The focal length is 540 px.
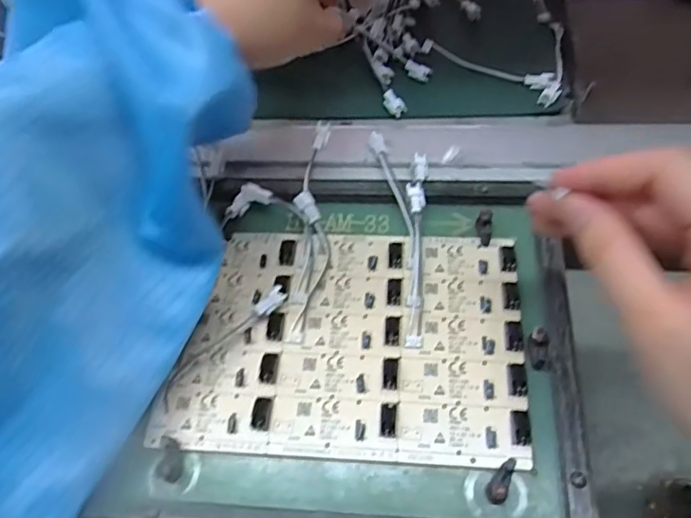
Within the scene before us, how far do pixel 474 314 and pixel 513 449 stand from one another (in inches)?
2.88

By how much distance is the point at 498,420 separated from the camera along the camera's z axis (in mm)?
268

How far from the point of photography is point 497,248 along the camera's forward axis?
0.316 meters

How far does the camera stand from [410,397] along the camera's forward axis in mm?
278

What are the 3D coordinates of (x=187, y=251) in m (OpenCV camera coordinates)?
(-0.073, -0.003, 0.252)

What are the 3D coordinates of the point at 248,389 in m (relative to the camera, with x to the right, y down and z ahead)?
(-0.052, 0.069, 0.287)

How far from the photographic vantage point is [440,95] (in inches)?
15.00

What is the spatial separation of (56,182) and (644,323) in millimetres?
223

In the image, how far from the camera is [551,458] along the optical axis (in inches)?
10.15

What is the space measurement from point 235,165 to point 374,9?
0.567 feet

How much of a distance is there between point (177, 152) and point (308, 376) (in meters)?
0.137

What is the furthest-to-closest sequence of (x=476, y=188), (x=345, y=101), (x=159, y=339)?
1. (x=345, y=101)
2. (x=476, y=188)
3. (x=159, y=339)

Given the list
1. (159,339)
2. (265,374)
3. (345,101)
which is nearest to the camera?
(159,339)

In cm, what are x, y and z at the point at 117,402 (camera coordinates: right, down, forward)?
(-10.6, 6.7, 25.3)

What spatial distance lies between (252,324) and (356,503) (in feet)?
0.358

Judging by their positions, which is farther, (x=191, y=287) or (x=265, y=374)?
(x=265, y=374)

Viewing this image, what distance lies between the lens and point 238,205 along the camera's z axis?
337 mm

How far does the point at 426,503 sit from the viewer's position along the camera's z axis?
25.5 centimetres

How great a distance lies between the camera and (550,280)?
11.62 inches

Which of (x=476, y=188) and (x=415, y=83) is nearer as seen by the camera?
(x=476, y=188)

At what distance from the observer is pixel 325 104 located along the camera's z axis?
0.389 metres

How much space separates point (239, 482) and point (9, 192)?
165mm

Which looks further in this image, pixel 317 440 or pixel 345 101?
pixel 345 101
